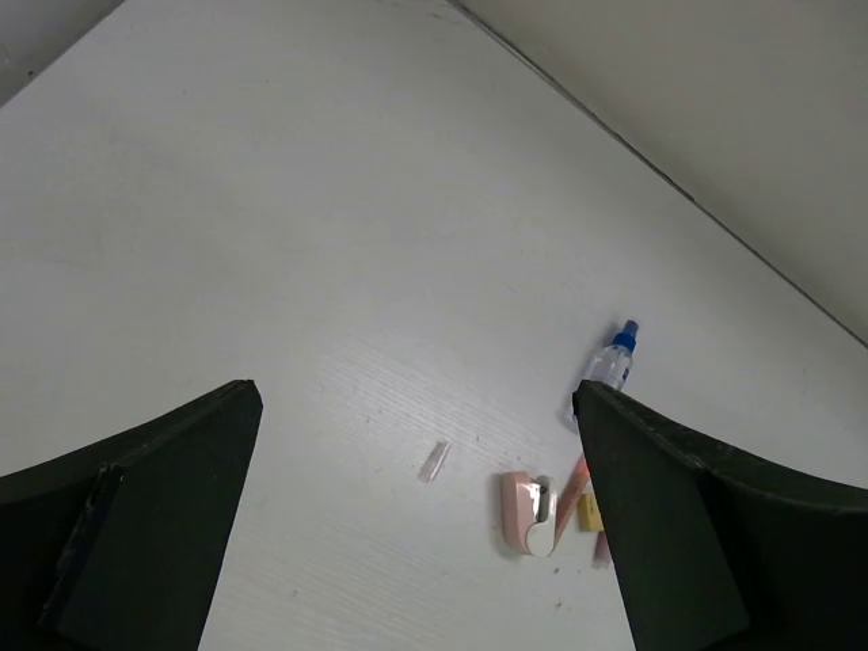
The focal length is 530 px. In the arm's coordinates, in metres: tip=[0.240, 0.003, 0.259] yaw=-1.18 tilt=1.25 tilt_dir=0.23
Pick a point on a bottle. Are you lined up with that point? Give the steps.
Bottle: pixel (610, 366)
Where the gripper would land if it went straight down: (269, 462)
Gap right in the picture ≈ 0.301 m
Gap up in the picture ≈ 0.098 m
Picture right, in the arm's axes = (cos(yaw), sin(yaw)) = (cos(-1.18), sin(-1.18)) = (0.381, -0.925)
Picture up, in the arm's axes = (-sin(yaw), cos(yaw)) = (0.925, 0.381)
Move = gap right × picture right + gap up × picture up = 0.301 × (0.381, -0.925) + 0.098 × (0.925, 0.381) = (0.205, -0.241) m
Target = tip + move = (0.240, 0.003) + (0.205, -0.241) = (0.445, -0.238) m
Distance to move = √(0.205² + (-0.241)²) = 0.316 m
Lined up (within 0.02 m)? 0.316 ≥ 0.02, so no
